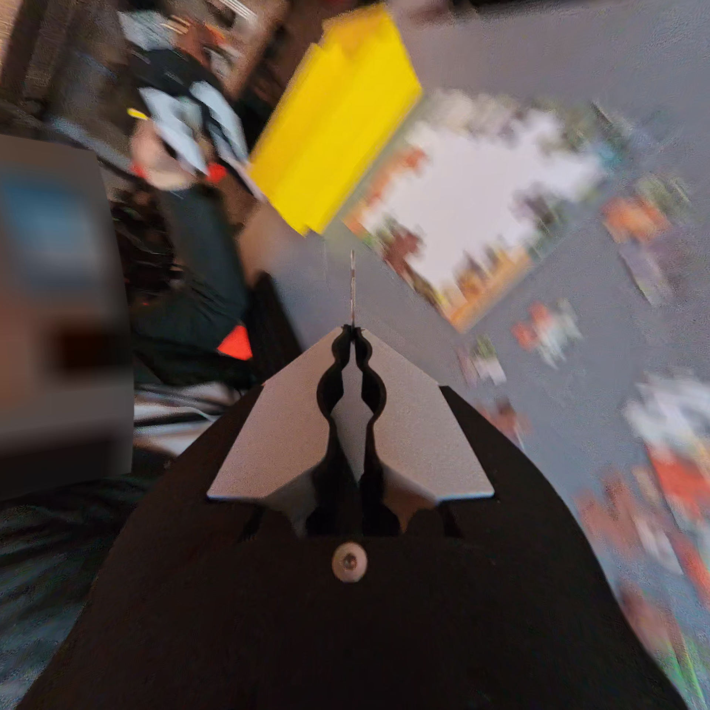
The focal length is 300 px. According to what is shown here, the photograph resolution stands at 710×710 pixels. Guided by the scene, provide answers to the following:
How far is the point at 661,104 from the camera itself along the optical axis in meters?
0.224

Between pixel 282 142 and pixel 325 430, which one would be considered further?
pixel 282 142

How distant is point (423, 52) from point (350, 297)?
420 millimetres

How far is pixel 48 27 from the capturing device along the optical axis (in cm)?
421.0

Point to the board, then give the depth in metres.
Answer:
(472,199), 0.317 metres

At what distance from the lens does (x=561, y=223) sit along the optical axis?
24.6 centimetres

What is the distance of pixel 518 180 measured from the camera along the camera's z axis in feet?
0.938

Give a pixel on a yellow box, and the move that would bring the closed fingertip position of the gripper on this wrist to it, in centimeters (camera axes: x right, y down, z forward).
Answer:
(334, 134), offset (-2.9, -31.1, 28.5)

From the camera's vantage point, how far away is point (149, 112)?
12.10 inches

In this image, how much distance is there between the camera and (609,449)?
18.6 centimetres

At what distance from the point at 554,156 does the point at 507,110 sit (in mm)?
101

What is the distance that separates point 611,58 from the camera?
261 mm

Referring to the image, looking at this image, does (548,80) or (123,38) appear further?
(123,38)

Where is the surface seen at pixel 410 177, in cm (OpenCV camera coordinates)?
(7.5, -23.8, 39.9)

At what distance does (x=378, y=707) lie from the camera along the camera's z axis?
0.037 meters

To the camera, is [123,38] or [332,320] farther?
[123,38]

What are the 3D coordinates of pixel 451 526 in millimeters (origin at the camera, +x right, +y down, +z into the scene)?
(19, 34, 59)

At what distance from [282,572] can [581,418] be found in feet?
0.732

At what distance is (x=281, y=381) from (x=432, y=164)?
0.393 meters
